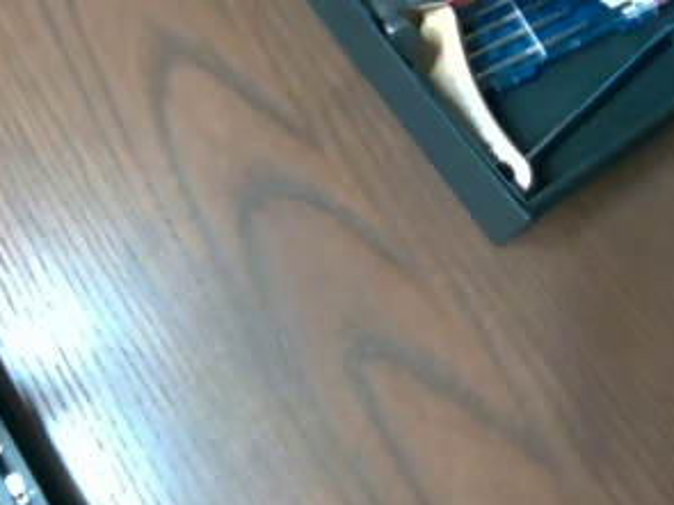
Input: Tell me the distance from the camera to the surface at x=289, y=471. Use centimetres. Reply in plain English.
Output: Looking through the camera, the surface at x=289, y=471 is about 37.2 cm away.
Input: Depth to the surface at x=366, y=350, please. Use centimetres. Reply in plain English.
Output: The image puts the surface at x=366, y=350 at a depth of 38.1 cm.
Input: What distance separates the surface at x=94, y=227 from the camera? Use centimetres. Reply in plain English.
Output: The camera is separated from the surface at x=94, y=227 by 39.0 cm.
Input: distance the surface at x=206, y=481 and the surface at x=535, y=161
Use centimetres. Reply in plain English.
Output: Between the surface at x=206, y=481 and the surface at x=535, y=161, the distance is 23.1 cm.
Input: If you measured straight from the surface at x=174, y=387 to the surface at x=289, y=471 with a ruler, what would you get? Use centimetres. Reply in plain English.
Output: The distance of the surface at x=174, y=387 from the surface at x=289, y=471 is about 7.0 cm.
